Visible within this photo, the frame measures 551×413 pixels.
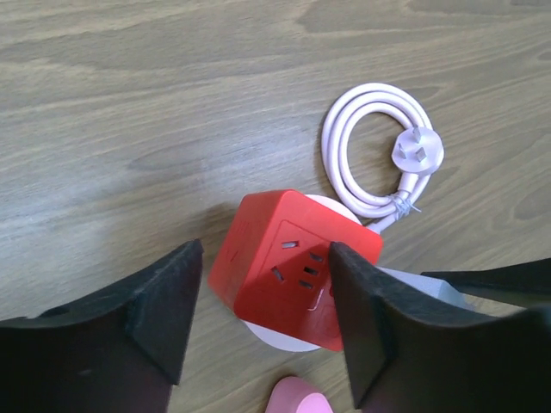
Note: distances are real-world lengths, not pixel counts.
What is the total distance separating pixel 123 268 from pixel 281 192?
0.385 feet

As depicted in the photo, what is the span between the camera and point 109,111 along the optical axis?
0.644 ft

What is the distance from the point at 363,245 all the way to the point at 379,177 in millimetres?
127

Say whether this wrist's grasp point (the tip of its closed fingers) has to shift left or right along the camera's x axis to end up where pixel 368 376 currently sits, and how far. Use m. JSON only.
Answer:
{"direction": "right", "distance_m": 0.030}

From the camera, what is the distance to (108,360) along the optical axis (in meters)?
0.071

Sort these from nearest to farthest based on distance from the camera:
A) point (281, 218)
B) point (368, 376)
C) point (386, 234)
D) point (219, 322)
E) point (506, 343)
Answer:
point (506, 343) → point (368, 376) → point (281, 218) → point (219, 322) → point (386, 234)

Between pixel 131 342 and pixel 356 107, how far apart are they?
0.225 metres

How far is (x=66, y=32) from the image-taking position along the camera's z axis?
0.616 ft

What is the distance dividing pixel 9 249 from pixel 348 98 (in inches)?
9.26

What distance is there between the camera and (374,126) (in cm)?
26.8

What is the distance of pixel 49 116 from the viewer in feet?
0.607

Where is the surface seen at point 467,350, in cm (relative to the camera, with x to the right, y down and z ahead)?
(2.7, 2.0, 4.7)

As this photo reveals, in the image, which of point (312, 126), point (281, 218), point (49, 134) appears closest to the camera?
point (281, 218)

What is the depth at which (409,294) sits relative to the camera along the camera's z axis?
0.086 metres

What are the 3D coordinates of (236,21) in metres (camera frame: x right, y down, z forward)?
(-0.028, -0.127, 0.225)

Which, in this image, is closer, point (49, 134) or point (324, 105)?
point (49, 134)

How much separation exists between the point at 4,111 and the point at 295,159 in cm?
17.1

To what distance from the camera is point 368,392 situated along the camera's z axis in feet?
0.290

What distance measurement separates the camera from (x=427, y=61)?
0.945ft

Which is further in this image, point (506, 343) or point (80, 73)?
point (80, 73)

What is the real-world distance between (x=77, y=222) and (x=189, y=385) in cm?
12.3

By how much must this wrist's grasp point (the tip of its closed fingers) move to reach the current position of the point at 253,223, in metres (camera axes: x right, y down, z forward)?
(-0.006, -0.011, 0.009)

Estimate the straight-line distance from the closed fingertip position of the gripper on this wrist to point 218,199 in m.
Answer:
0.082

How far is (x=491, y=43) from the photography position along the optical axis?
318mm

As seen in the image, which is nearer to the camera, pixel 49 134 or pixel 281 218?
pixel 281 218

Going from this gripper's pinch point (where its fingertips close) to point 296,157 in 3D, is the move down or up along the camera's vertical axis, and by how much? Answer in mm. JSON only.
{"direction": "up", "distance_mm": 55}

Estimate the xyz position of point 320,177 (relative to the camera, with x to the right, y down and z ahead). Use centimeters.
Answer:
(3.2, -2.5, 25.0)
